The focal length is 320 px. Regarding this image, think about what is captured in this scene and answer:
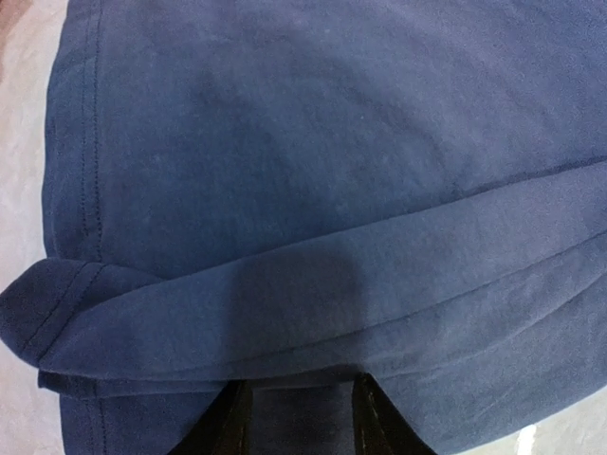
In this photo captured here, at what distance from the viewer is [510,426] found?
0.331 ft

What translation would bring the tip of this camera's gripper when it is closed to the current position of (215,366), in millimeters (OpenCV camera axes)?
(-28, -5, 4)

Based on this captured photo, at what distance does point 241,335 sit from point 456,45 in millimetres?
148

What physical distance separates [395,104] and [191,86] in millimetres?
82

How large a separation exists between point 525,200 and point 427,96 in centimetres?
5.9

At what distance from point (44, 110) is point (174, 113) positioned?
0.082 meters

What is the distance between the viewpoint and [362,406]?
3.08 inches

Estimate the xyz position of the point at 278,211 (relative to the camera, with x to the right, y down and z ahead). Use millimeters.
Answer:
(-8, -4, 111)

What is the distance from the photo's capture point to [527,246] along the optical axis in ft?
0.351

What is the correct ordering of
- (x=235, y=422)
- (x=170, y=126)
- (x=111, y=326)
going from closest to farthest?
1. (x=235, y=422)
2. (x=111, y=326)
3. (x=170, y=126)

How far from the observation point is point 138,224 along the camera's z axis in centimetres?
11.2

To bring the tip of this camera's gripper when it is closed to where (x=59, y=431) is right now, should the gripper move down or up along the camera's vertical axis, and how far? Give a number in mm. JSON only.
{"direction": "down", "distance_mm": 52}

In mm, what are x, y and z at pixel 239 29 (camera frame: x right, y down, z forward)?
(-27, -84, 121)

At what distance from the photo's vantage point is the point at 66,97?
12.1cm

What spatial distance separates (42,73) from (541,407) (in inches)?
11.81

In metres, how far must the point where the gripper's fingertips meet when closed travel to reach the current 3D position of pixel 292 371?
0.008

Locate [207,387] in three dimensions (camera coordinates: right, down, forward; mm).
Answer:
(-33, 58, 101)

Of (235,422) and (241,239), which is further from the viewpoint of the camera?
(241,239)

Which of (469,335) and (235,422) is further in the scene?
(469,335)

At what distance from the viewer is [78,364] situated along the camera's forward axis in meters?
0.089

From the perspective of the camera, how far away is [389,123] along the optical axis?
11.5 cm

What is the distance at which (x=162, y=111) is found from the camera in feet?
0.386

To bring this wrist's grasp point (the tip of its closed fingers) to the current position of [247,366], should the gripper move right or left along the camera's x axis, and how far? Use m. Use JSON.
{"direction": "left", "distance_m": 0.018}

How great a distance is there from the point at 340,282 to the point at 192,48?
11.4 cm

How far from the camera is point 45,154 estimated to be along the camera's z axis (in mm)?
117

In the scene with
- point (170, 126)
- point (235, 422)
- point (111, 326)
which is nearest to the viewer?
point (235, 422)

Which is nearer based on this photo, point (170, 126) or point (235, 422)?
point (235, 422)
